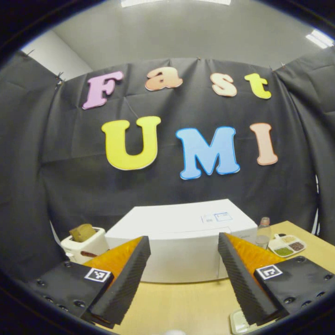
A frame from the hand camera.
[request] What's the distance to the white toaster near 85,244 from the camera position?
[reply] Somewhere near 43.9 centimeters.
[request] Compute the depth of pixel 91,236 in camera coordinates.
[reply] Roughly 51.7 centimeters from the viewpoint.
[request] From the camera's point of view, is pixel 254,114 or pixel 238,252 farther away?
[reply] Pixel 254,114.
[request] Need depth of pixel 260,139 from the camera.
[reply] I'd say 80.2 centimeters.
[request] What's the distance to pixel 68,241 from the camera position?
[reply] Its depth is about 43.9 centimeters.
